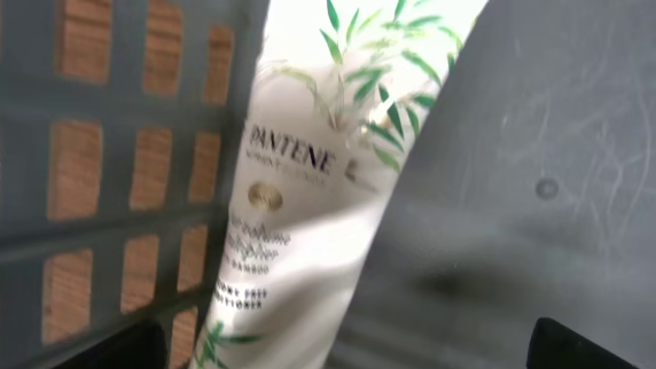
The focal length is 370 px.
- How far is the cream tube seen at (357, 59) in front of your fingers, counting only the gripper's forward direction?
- ~49 millimeters
